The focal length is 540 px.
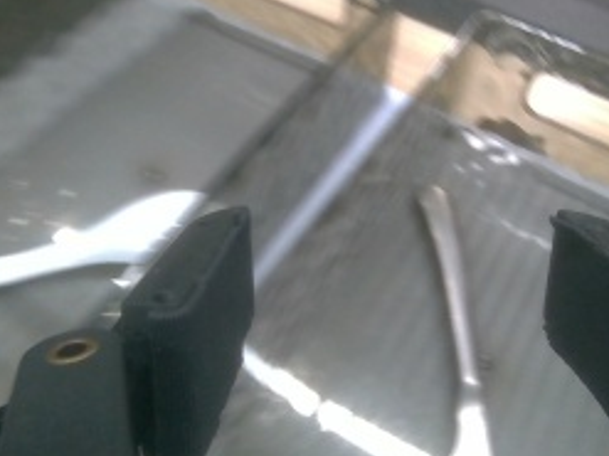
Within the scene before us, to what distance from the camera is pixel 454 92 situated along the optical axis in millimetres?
273

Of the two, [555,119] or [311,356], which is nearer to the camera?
[311,356]

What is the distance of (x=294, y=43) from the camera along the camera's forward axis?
34.2cm

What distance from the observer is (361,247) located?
0.26m

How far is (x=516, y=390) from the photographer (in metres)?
0.23

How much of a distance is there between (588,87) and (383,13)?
105 mm

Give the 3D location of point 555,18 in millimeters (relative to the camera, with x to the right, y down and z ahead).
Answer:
(719, -600, 1452)

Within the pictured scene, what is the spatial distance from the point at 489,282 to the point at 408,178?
0.07 metres

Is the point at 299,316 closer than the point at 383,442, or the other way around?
the point at 383,442

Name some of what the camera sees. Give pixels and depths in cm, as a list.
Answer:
- metal utensil (454,309): 24.3 cm

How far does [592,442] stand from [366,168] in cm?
14.6

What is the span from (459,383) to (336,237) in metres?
0.08

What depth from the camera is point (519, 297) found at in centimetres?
24.9

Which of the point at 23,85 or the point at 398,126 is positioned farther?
the point at 23,85

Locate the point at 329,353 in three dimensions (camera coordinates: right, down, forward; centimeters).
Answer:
(1.1, 5.5, 23.6)

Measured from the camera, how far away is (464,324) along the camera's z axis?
0.781ft

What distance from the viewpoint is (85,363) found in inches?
2.60

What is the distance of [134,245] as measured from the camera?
246 millimetres
